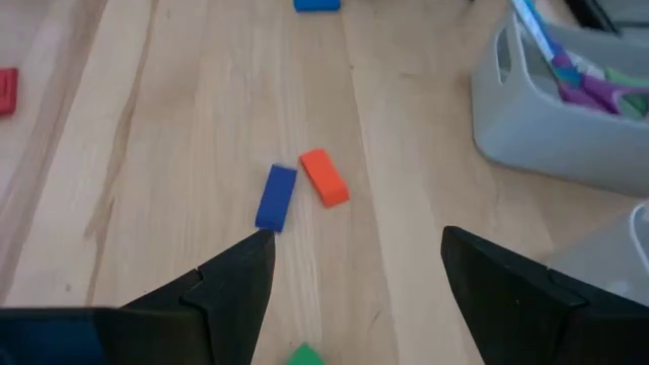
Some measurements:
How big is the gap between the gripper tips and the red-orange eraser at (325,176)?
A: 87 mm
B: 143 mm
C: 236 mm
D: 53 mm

B

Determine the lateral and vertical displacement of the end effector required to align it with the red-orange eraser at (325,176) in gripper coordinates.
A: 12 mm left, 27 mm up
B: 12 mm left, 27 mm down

B

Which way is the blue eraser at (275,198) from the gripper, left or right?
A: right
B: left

B

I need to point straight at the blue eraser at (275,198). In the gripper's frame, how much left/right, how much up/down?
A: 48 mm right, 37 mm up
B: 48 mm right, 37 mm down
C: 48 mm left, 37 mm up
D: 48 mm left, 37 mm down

D

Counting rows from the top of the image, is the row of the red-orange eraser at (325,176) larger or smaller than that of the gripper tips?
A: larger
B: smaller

B

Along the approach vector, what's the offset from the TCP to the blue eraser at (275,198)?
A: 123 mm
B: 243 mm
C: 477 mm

A

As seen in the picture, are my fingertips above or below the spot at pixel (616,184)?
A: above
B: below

B

